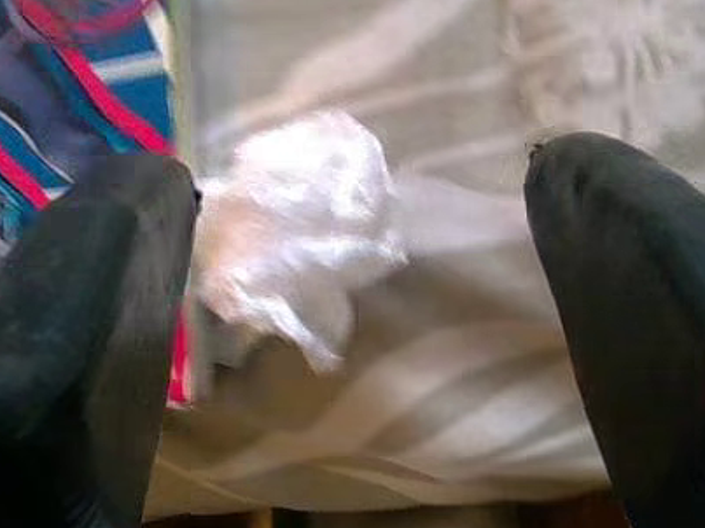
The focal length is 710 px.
distance between the point at (34, 200) and the beige floral bedsheet seen at (639, 6)	133 mm
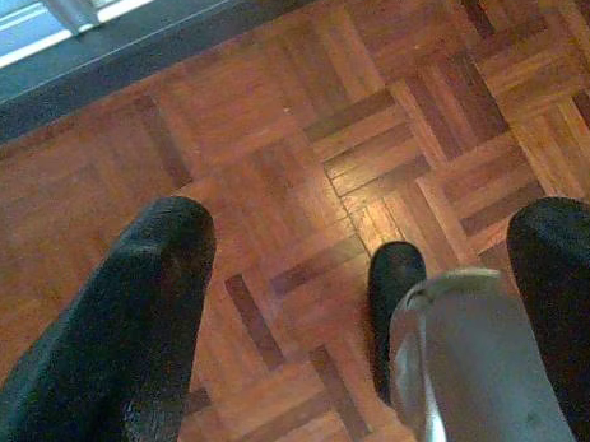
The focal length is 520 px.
distance between the point at (117, 168) and the point at (236, 392)	304 mm
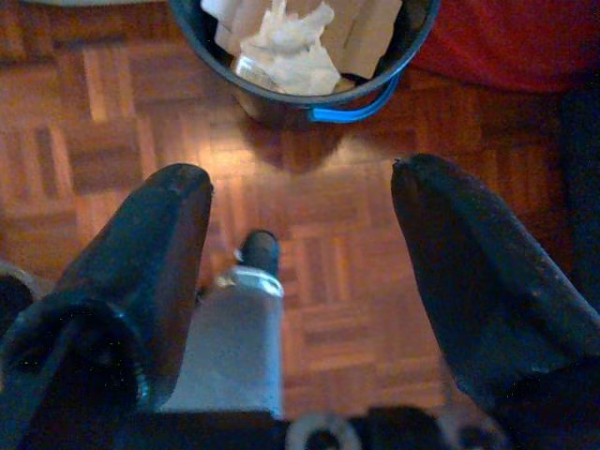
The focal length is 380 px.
distance between the bin seen at (273, 101) and the point at (373, 138)	302 mm
